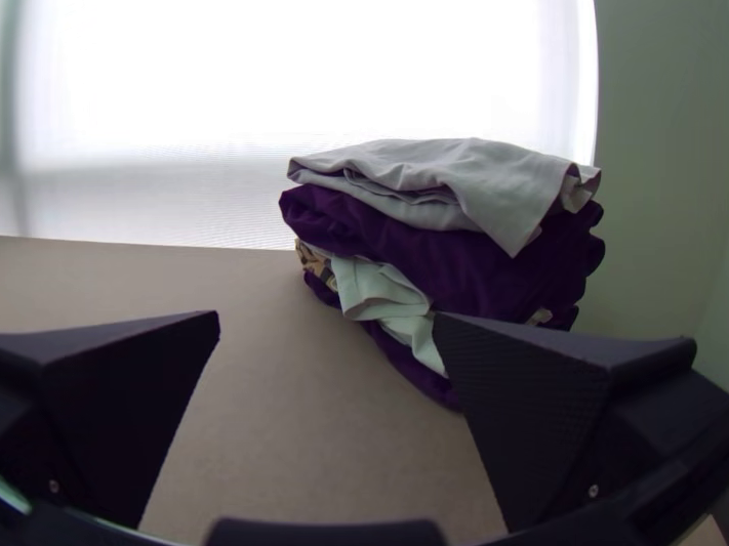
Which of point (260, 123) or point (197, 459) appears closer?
point (197, 459)

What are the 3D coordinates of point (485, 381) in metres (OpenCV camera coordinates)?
(0.031, 0.028, 0.082)

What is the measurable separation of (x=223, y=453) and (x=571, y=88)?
85.1cm

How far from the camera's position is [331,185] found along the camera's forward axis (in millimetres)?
349

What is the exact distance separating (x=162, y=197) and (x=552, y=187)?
2.118 ft

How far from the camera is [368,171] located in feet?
1.029

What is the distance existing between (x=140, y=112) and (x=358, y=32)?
1.429 ft

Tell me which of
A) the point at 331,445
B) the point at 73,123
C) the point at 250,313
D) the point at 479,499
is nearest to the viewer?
the point at 479,499

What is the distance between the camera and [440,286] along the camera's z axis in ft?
0.895

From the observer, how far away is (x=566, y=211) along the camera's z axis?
242mm

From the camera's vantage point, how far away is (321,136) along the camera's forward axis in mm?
587

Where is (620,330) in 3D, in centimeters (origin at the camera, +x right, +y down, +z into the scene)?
(35.6, 9.0, 38.9)

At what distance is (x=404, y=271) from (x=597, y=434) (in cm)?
25.6

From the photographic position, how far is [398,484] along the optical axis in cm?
19.9

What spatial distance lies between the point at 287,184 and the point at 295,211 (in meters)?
0.255

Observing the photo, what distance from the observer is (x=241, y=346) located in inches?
12.65

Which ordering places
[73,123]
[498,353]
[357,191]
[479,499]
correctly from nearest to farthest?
1. [498,353]
2. [479,499]
3. [357,191]
4. [73,123]

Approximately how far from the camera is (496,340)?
7.7cm

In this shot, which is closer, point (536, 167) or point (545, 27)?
point (536, 167)

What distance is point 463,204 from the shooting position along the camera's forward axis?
23.3cm

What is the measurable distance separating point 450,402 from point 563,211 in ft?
0.563

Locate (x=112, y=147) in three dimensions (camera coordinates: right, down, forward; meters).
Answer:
(-0.495, -0.238, 0.531)

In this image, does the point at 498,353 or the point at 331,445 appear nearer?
the point at 498,353
